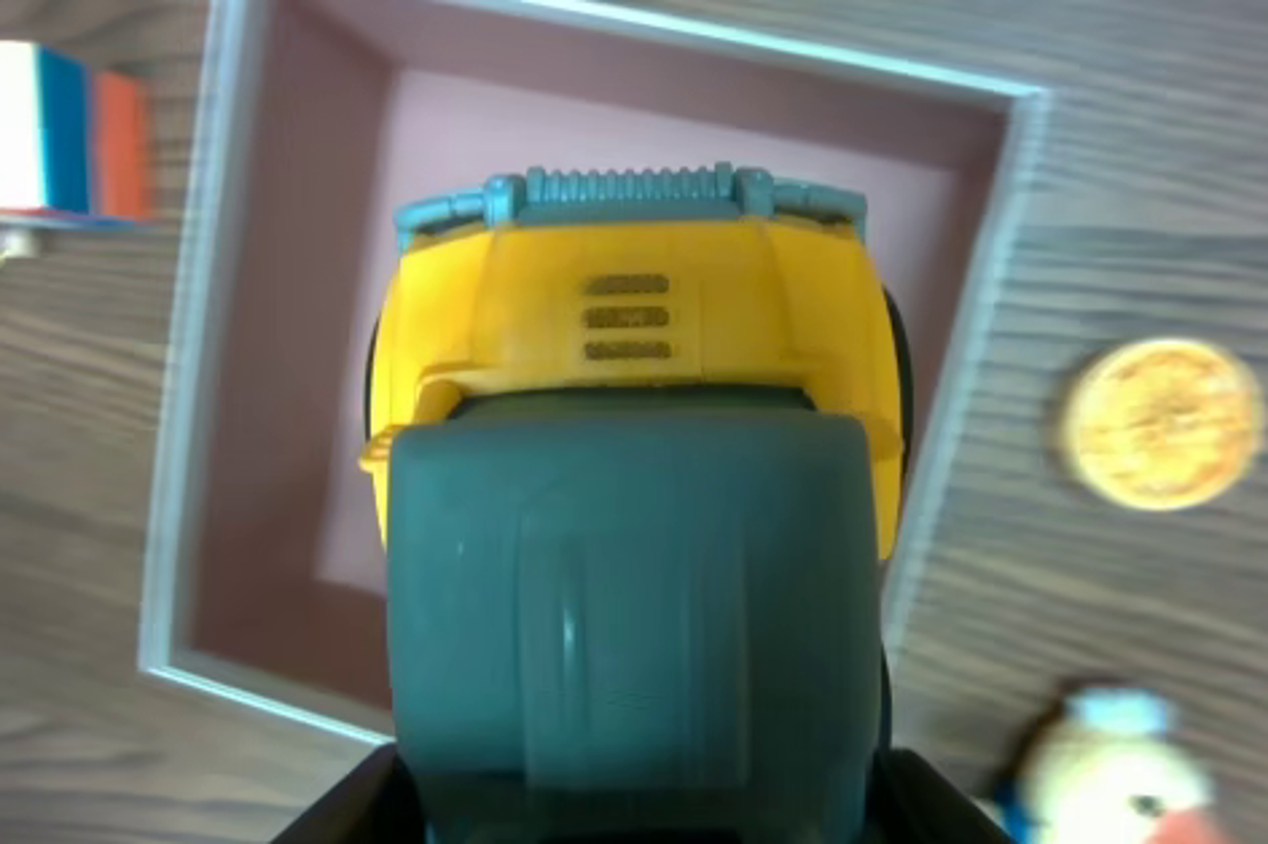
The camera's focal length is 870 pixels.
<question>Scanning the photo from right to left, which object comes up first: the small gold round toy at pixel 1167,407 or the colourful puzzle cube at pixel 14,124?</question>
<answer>the small gold round toy</answer>
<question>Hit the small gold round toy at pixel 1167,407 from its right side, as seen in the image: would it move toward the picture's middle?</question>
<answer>yes</answer>
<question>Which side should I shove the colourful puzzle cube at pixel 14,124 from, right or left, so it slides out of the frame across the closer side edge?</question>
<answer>right</answer>
